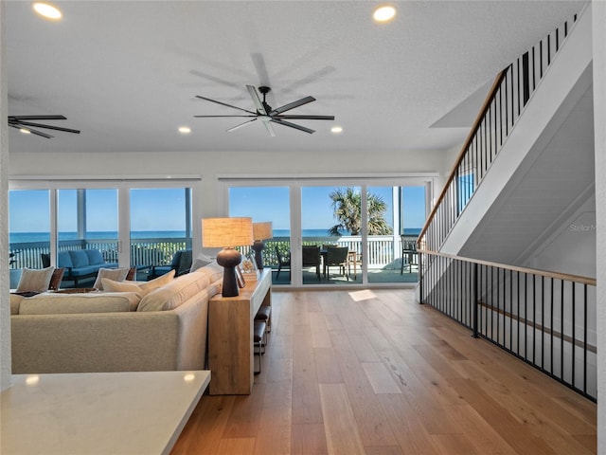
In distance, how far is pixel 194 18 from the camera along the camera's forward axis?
2.27m

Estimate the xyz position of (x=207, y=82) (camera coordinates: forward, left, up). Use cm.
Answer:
(326, 96, 146)

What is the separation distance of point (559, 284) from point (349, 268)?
3.26 metres

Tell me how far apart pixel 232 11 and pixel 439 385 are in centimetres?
311

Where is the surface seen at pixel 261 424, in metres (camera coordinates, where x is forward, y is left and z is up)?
(2.02, 0.26, -1.24)

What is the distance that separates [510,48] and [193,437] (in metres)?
3.71

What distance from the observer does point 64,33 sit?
8.00ft

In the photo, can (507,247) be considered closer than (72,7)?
No

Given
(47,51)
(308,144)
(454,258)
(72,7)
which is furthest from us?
(308,144)

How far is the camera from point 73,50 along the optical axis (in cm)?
267

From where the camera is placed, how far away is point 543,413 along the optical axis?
6.83 ft

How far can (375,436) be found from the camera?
189 centimetres

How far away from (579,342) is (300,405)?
3601mm

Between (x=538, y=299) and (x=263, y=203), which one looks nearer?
(x=538, y=299)

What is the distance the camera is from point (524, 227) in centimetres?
380

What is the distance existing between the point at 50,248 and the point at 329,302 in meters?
5.35

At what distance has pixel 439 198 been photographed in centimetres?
430

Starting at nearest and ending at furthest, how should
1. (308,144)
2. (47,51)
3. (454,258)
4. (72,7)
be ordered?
(72,7) < (47,51) < (454,258) < (308,144)

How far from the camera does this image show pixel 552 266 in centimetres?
411

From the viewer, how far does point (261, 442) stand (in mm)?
1854

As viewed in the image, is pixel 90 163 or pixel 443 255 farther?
pixel 90 163

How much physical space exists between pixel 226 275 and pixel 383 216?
444cm

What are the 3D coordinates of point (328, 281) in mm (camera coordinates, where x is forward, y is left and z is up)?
(6359, -497, -1059)
